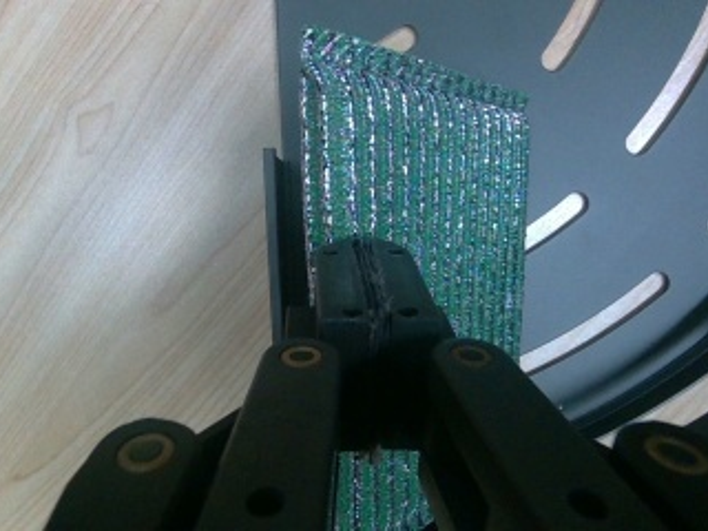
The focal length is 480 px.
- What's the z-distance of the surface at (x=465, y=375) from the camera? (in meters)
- 0.07 m
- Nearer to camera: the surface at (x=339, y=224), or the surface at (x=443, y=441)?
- the surface at (x=443, y=441)
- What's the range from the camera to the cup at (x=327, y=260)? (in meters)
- not in view
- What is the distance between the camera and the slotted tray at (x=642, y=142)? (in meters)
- 0.17 m
